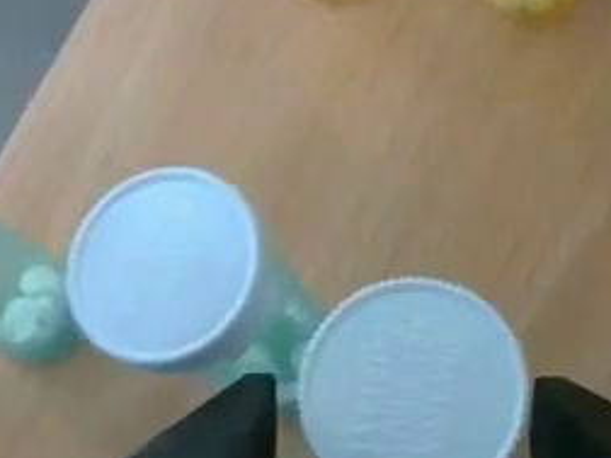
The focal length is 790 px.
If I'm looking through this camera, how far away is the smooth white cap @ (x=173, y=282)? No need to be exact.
10 cm
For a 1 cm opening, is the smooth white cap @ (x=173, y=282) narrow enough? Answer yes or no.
no
